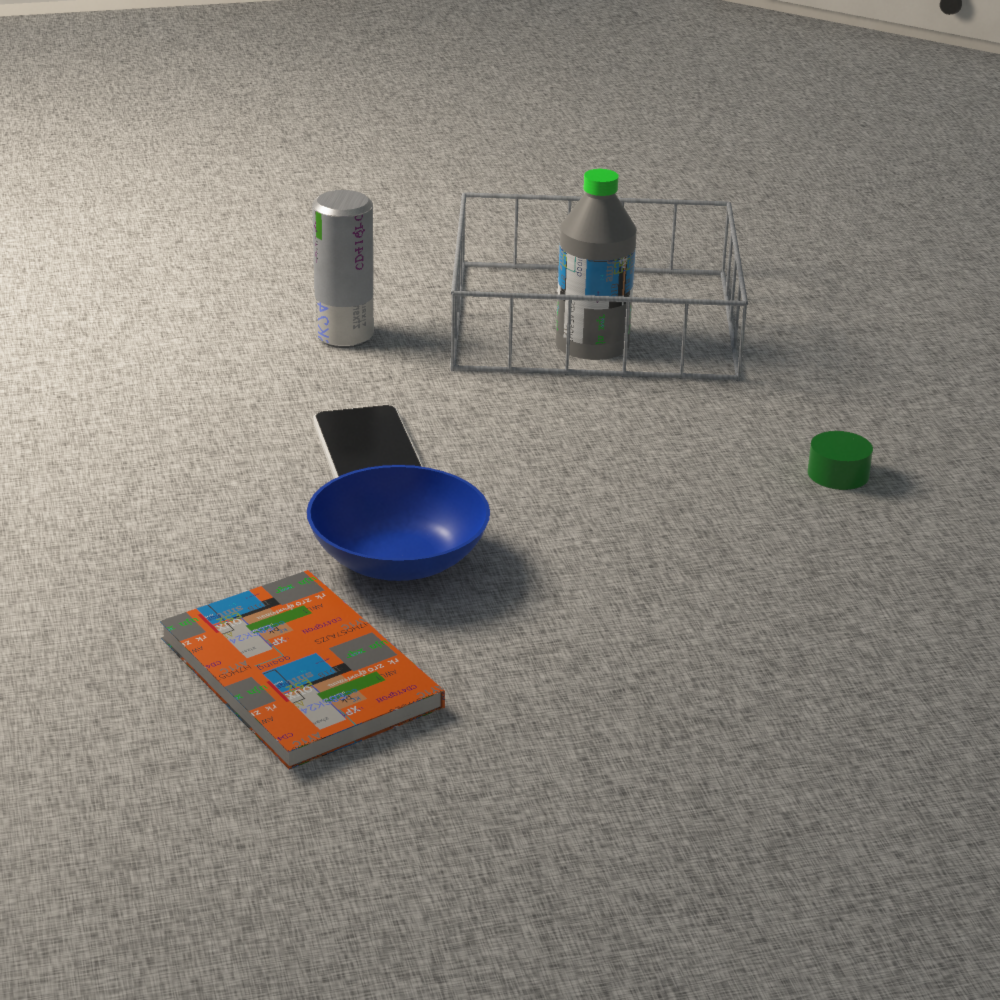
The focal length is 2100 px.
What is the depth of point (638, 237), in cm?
212.1
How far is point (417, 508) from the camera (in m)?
1.632
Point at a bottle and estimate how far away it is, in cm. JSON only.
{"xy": [596, 270], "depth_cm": 184.2}
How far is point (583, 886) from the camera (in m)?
1.284
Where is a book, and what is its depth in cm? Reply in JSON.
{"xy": [301, 668], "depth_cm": 144.5}
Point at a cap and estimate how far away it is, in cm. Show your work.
Position in the image: (840, 460)
Opposite edges: (809, 456), (870, 464)
Size in the image = sqrt((870 - 809)^2 + (464 - 456)^2) = 62 px
True size: about 4.9 cm
Depth = focal length * true size / size in the image = 2100 * 4.9 / 62 = 166.0 cm
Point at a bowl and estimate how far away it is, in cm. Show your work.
Position in the image: (398, 520)
Opposite edges: (309, 523), (487, 523)
Size in the image = 487 - 309 = 178 px
True size: about 13.4 cm
Depth = focal length * true size / size in the image = 2100 * 13.4 / 178 = 158.1 cm
